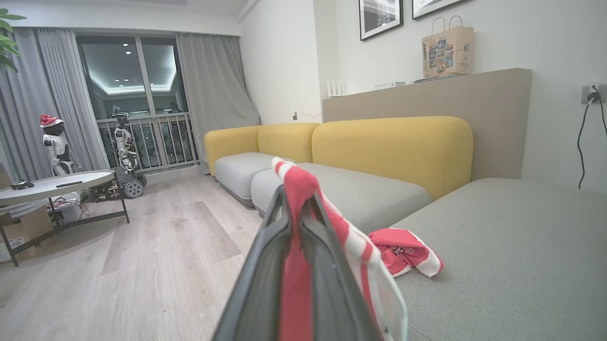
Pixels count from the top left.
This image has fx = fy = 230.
- Less than 5m from the camera: is that where the surface at x=305, y=49 is? Reply YES or NO.
- YES.
- Please give distance of the surface at x=126, y=82 from the surface at x=400, y=148. Give it in metres.
- Roughly 3.77m.
- What's the camera's distance to the surface at x=159, y=228 in metres?
- Roughly 1.81m.
- Depth estimate for the surface at x=400, y=148, please. Give it in metres.
- Roughly 1.32m.
- What's the depth to the surface at x=447, y=185 in metres?
- Roughly 1.16m.
